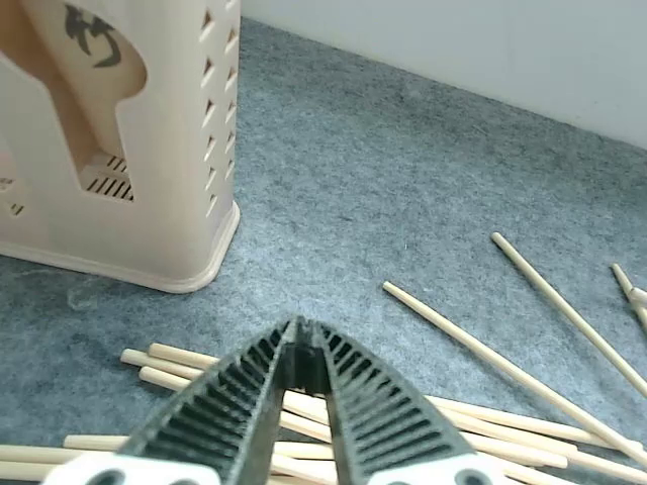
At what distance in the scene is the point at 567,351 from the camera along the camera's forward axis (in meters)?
0.24

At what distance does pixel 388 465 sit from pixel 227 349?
5.69 inches

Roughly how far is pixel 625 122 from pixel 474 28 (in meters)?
0.16

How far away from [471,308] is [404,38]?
0.28m

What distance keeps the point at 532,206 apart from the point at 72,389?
0.957 feet

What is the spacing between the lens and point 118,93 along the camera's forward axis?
0.522 feet

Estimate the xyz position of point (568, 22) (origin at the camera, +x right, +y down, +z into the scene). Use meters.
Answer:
(0.186, -0.176, 0.364)

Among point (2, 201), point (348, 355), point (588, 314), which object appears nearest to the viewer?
point (348, 355)

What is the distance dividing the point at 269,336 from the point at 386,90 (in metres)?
0.32

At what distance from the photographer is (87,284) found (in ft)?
0.71

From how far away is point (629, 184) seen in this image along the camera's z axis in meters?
0.36

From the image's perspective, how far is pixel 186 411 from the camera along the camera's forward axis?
88mm

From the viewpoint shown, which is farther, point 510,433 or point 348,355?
point 510,433

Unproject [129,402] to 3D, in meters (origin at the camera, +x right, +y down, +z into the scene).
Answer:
(-0.083, 0.064, 0.185)

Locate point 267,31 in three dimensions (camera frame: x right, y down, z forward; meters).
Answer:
(-0.063, -0.198, 0.429)

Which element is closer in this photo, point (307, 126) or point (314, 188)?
point (314, 188)

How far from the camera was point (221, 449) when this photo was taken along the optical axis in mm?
81

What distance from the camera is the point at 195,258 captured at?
0.22 meters

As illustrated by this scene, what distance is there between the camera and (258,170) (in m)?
0.30

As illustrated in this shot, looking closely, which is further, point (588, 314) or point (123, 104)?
point (588, 314)

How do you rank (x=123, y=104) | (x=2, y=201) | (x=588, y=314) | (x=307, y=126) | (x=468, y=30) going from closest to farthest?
(x=123, y=104) → (x=2, y=201) → (x=588, y=314) → (x=307, y=126) → (x=468, y=30)

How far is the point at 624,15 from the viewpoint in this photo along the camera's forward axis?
349mm

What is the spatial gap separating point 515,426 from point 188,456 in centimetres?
16.9
